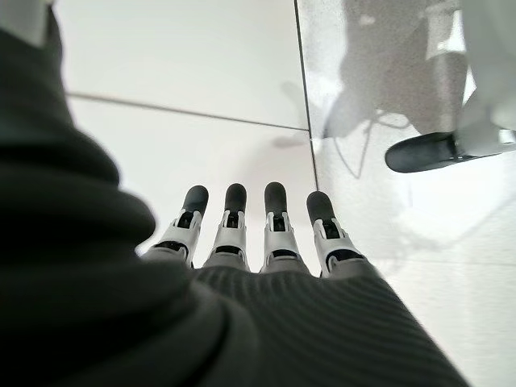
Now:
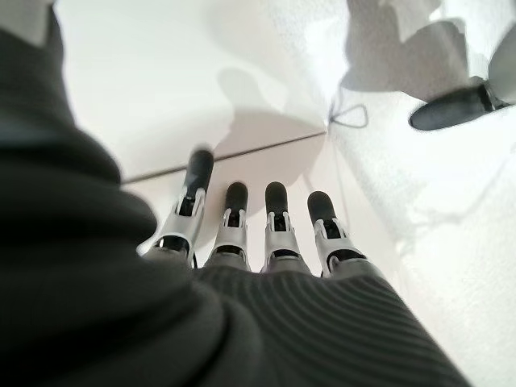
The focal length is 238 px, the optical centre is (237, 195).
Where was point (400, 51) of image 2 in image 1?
[401, 80]
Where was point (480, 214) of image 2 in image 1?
[409, 250]
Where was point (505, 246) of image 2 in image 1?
[420, 284]
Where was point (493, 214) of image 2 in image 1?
[420, 253]
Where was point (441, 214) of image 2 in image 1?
[378, 239]
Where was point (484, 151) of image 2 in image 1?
[435, 197]
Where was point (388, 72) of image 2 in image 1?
[383, 96]
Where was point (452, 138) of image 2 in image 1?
[413, 176]
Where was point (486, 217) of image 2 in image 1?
[413, 254]
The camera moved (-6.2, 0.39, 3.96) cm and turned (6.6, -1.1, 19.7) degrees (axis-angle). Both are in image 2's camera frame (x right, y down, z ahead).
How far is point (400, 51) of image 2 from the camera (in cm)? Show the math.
In image 1: (401, 80)
Lens distortion: small
With the camera's turn undone = (401, 80) rotated by (-6.6, 1.1, -19.7) degrees = (356, 65)
Parallax in x = 356 - 400 = -44 px
Pixels from centre = 356 - 237 = 119 px
Depth = (focal length * move right - pixels from centre * move ahead) / parallax = (238 * (-6.2) - 119 * 3.96) / (-44) = (-1475.6 - 471.24) / (-44) = -1946.84 / (-44) = 44.2 cm
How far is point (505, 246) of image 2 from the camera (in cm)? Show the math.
In image 1: (420, 284)
Lens distortion: too large to triangulate
Depth by eye ≈ 43.5 cm
